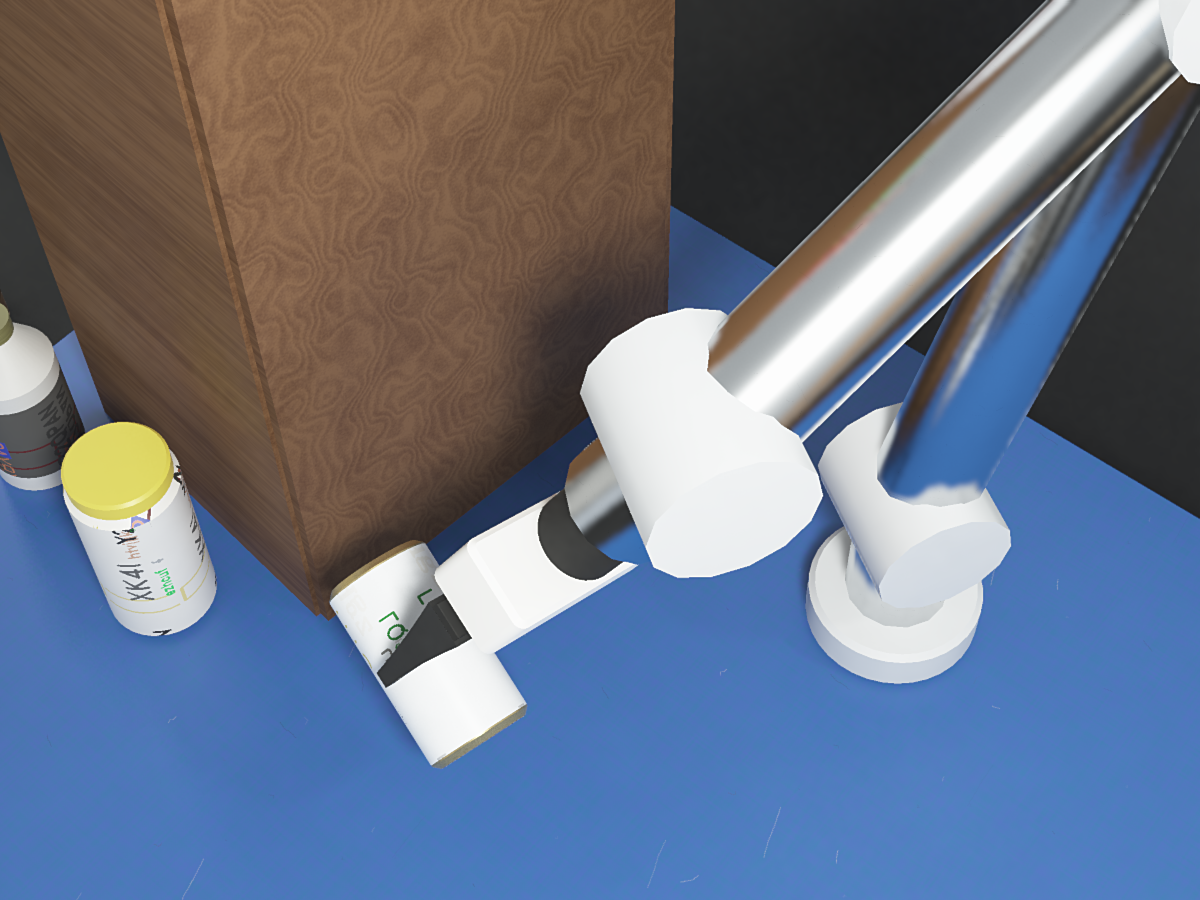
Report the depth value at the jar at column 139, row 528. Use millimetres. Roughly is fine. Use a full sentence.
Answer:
From the viewpoint of this photo, the jar at column 139, row 528 is 1165 mm away.
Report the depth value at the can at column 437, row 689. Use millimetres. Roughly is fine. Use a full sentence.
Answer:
From the viewpoint of this photo, the can at column 437, row 689 is 1085 mm away.
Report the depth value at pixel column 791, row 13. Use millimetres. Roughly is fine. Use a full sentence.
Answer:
From the viewpoint of this photo, pixel column 791, row 13 is 1577 mm away.
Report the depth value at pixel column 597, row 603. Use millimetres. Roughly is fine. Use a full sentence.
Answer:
From the viewpoint of this photo, pixel column 597, row 603 is 1281 mm away.
